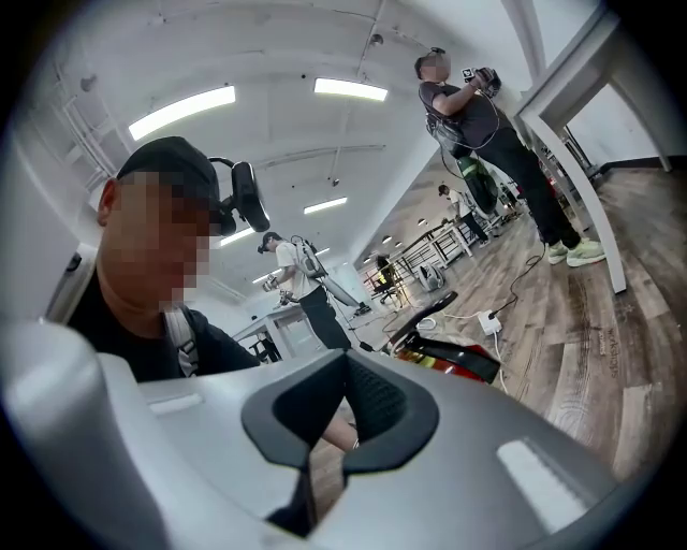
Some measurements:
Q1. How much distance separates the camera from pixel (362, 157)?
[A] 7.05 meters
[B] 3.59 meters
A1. B

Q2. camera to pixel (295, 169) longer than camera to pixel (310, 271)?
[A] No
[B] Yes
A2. B

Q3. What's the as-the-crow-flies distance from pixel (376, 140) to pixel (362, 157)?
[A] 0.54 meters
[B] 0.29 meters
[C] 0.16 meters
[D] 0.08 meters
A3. A

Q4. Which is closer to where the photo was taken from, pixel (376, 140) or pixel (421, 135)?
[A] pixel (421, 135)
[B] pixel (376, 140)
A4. A

